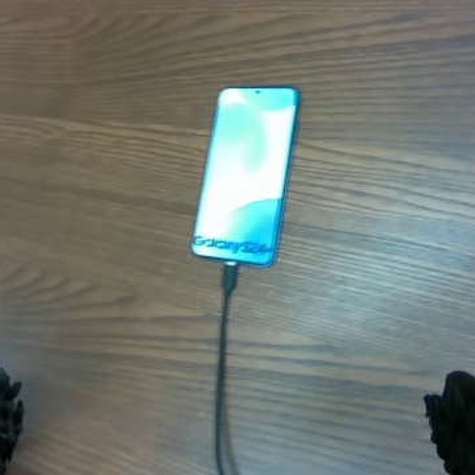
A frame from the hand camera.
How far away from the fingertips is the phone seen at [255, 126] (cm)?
Roughly 31.3 centimeters
